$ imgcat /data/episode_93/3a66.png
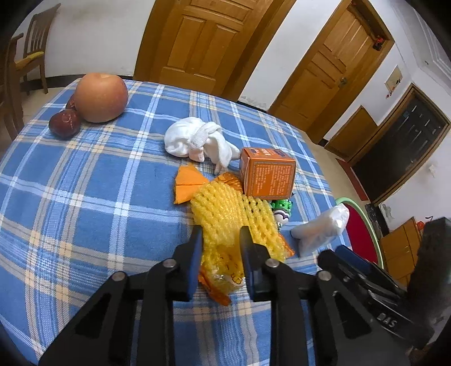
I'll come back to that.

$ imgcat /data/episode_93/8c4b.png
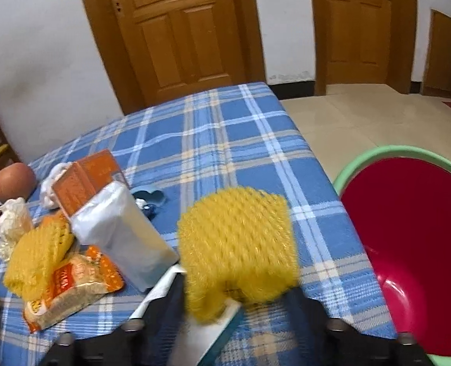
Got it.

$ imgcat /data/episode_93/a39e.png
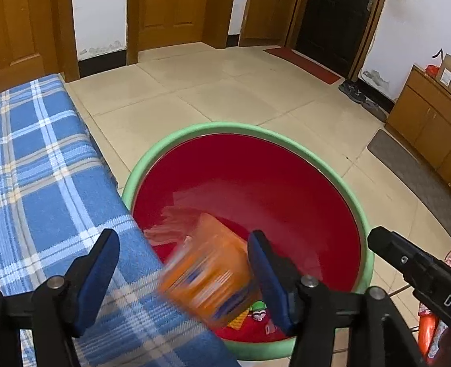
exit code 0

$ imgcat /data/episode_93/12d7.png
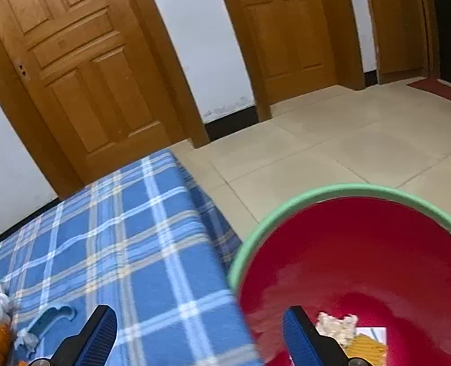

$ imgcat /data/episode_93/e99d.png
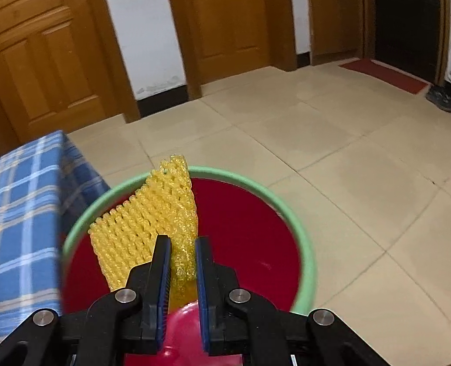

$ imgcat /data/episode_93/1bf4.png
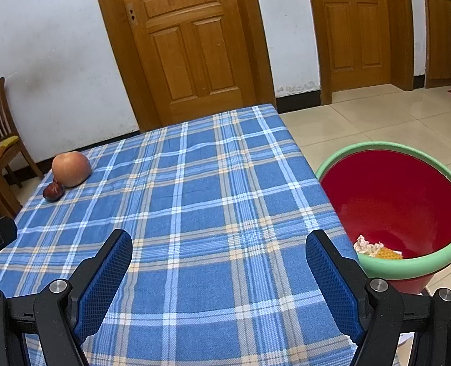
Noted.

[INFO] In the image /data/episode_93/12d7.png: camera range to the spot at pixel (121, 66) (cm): 150.3
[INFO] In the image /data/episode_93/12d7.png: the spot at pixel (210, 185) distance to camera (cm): 134.3
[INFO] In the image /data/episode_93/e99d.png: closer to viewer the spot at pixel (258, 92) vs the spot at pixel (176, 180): spot at pixel (176, 180)
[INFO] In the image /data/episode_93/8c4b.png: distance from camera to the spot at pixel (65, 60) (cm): 114.9
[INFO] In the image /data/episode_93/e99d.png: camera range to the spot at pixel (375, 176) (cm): 103.0
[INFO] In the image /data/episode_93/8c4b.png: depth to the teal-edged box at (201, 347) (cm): 9.4
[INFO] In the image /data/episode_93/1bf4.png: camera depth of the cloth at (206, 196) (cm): 34.0
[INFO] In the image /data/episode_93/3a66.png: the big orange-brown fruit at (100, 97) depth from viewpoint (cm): 14.1
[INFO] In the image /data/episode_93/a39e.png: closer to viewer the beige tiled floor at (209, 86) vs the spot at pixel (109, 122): spot at pixel (109, 122)
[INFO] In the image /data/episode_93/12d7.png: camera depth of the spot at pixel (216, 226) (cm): 45.2
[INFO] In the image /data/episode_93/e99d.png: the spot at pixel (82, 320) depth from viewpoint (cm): 6.4
